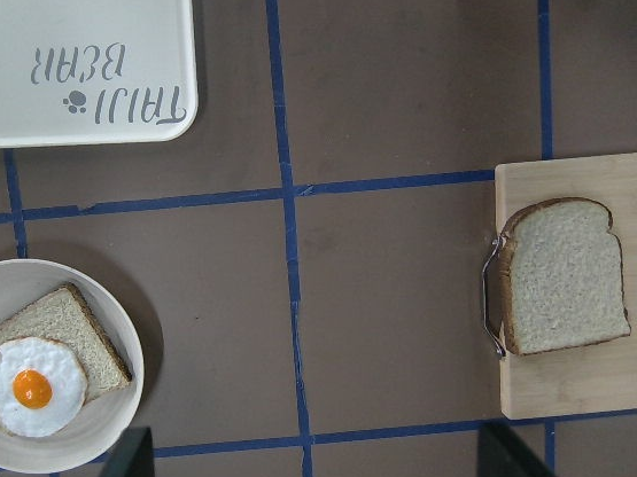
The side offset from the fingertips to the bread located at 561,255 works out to 24 centimeters right.
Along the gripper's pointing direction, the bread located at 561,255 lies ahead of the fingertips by 31 centimeters.
